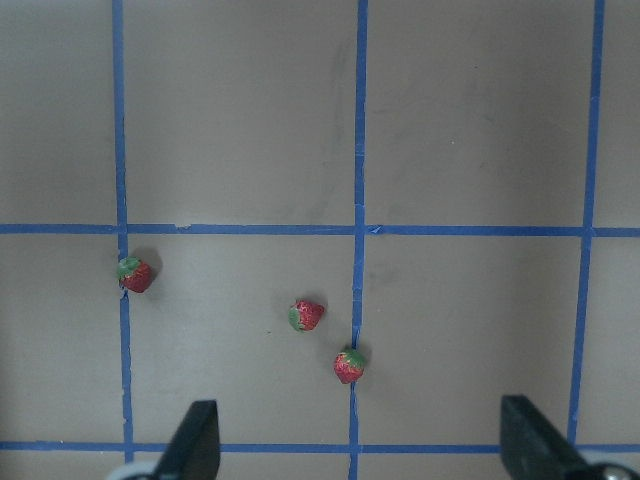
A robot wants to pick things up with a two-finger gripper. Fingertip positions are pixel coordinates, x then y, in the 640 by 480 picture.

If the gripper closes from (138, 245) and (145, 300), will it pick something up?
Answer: Yes

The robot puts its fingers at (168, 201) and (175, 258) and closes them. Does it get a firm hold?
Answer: No

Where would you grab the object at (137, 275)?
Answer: [[114, 274], [161, 272]]

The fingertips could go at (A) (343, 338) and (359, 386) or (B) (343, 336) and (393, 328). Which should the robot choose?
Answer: A

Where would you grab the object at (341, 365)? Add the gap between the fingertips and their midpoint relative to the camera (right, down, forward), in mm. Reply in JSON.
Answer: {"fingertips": [[323, 366], [373, 357]], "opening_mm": 53, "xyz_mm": [29, 126, 488]}

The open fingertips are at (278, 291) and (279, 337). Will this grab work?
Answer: No

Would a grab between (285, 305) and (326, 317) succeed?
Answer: Yes

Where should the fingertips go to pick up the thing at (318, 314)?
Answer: [[306, 290], [307, 336]]

